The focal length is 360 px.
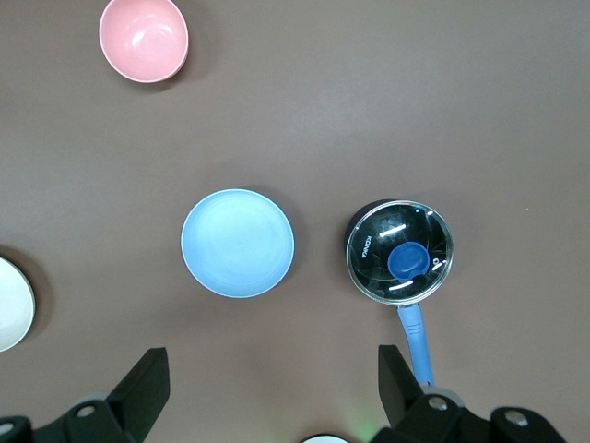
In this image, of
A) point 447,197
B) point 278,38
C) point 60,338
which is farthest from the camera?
point 60,338

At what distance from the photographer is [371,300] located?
66.3 centimetres

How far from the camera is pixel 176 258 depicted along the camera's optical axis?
2.149ft

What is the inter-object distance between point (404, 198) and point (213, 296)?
15.43 inches

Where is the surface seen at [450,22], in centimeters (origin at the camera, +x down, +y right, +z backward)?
(-33.3, 25.4, -58.7)

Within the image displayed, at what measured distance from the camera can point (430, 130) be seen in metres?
0.61

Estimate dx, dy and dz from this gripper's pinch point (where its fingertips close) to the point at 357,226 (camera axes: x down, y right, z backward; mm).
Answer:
(-54, 105, -396)

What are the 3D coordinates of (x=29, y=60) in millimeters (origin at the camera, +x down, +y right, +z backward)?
(-276, -455, -602)

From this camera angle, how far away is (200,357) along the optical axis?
0.68 meters

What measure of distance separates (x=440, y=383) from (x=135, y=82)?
0.79m

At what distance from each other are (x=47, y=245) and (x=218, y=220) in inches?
12.76

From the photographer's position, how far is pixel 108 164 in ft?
2.06

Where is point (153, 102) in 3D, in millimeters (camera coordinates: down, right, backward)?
(-207, -248, -612)

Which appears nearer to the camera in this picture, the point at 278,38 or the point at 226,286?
the point at 278,38

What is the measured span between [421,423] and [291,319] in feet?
1.94

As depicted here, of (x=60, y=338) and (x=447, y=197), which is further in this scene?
(x=60, y=338)

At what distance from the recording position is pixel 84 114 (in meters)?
0.62

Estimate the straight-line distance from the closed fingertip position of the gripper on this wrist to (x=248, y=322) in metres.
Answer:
0.53

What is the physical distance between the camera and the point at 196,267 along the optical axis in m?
0.64

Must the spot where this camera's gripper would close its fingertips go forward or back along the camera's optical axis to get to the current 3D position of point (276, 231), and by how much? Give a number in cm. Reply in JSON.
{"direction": "forward", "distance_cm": 47.7}

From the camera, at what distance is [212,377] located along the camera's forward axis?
690mm

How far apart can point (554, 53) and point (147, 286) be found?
32.25 inches

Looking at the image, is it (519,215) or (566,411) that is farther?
(566,411)

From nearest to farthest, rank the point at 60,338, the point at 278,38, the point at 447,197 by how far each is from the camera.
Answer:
the point at 278,38 → the point at 447,197 → the point at 60,338

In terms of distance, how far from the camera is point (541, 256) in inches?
25.49

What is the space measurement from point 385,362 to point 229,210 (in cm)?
53.1

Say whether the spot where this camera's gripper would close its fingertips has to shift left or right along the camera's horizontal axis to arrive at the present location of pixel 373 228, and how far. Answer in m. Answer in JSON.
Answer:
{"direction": "right", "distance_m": 0.130}
